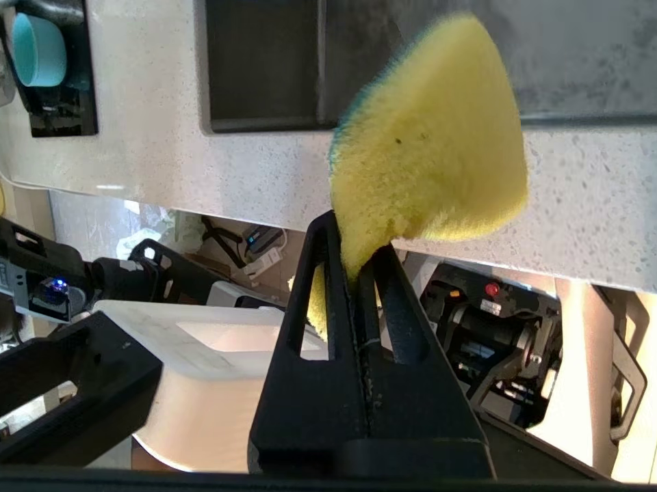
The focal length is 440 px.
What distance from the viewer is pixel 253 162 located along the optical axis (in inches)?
19.45

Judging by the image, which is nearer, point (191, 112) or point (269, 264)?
point (191, 112)

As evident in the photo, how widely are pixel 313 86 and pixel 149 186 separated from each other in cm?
29.3

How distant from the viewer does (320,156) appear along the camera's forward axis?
0.43 metres

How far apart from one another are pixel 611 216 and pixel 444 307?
861 millimetres

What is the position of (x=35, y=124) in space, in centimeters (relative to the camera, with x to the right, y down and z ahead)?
(-61.8, -25.7, 89.7)

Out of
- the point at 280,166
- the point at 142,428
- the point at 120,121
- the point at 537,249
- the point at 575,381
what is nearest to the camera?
the point at 142,428

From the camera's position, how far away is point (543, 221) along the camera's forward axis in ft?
1.04

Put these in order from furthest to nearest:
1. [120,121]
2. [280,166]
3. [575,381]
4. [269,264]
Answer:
[269,264] > [575,381] > [120,121] > [280,166]

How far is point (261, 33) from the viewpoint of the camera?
600 mm

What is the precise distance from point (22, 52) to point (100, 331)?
27.10 inches

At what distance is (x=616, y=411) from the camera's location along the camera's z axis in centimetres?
92.8

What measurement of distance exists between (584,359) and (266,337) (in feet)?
2.43

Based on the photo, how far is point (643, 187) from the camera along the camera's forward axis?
0.28 m

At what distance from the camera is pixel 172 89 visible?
22.56 inches

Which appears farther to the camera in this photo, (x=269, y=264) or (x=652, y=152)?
(x=269, y=264)

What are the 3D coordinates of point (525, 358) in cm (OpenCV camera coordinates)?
(45.4, 26.1, 105.0)

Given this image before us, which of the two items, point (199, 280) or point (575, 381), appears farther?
point (575, 381)

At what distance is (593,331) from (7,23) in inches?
53.81

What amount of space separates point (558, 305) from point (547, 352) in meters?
0.13

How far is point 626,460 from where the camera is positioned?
1085mm

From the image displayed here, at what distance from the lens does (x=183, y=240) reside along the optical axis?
6.646ft

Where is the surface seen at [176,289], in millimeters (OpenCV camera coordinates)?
(-228, 65, 652)
